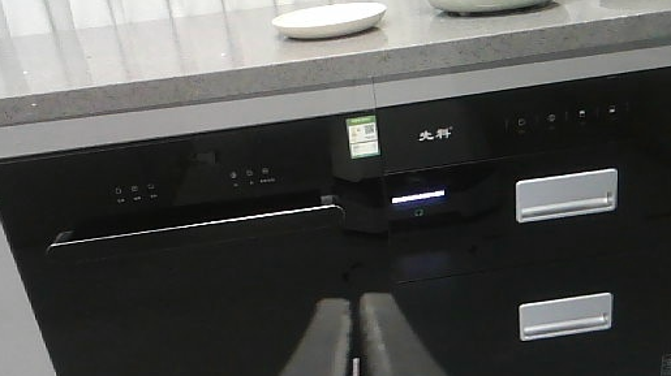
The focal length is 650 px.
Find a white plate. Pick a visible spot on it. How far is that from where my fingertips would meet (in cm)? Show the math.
Where the fingertips would meet: at (354, 343), depth ≈ 12.0 cm
White plate: at (296, 29), depth ≈ 104.1 cm
Ahead = object depth − fingertip depth = 104.1 − 12.0 = 92.1 cm
Right of the fingertips ≈ -9.0 cm
Down from the fingertips ≈ -27.1 cm
Distance = √(ahead² + right² + down²) = √(92.1² + (-9.0)² + (-27.1)²) = 96.4 cm
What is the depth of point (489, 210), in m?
1.06
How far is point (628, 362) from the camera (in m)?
1.21
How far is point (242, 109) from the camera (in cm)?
95.7
